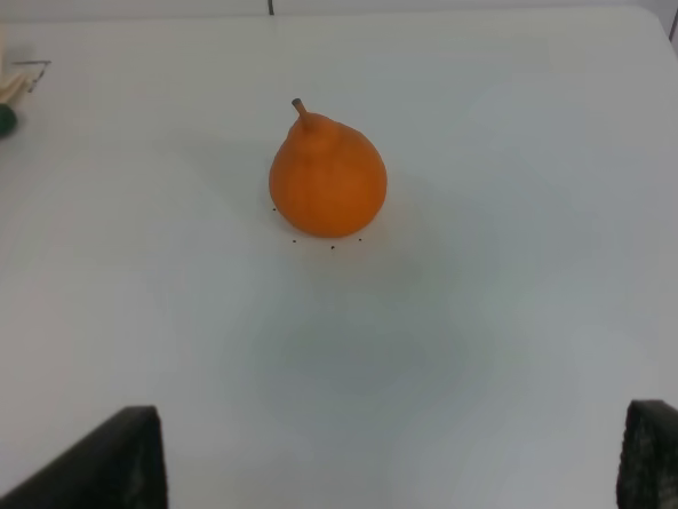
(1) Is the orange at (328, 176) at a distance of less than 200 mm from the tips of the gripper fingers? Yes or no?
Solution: no
